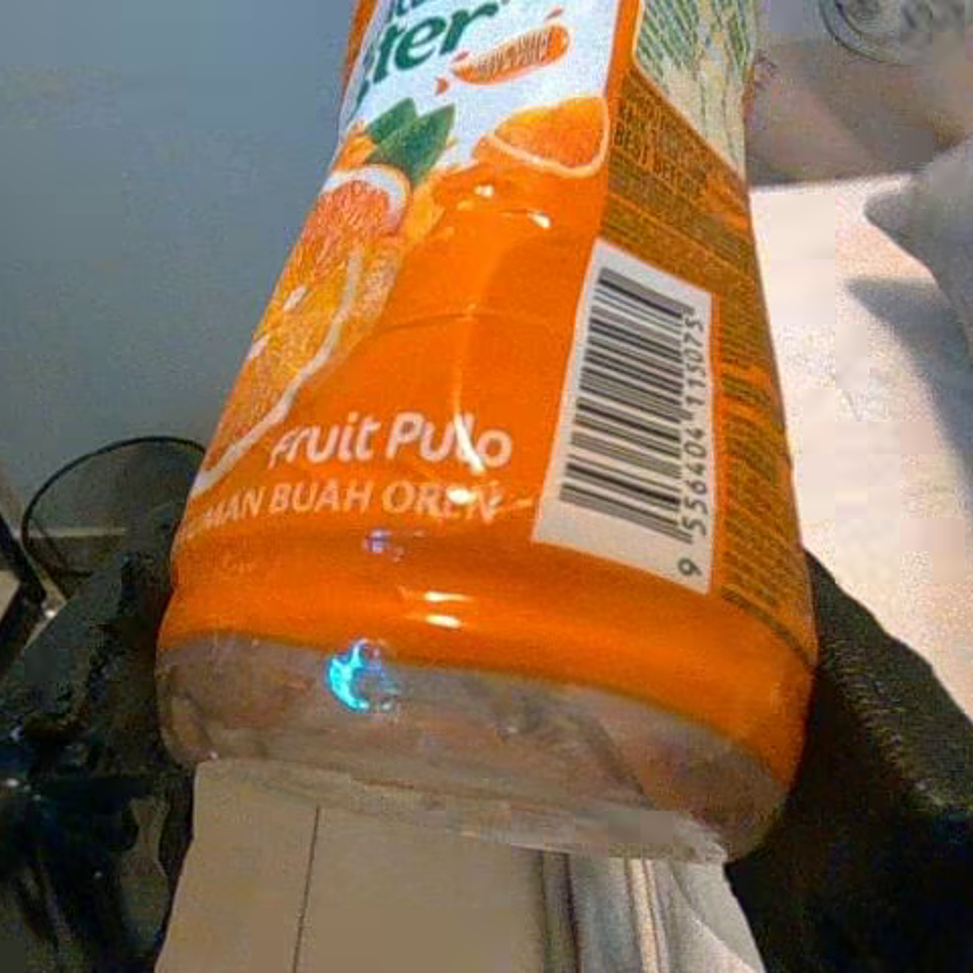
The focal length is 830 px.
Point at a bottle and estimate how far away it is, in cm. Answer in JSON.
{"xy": [491, 586], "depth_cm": 5.7}
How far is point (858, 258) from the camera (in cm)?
49.2
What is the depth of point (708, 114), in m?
0.095
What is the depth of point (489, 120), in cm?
8.1
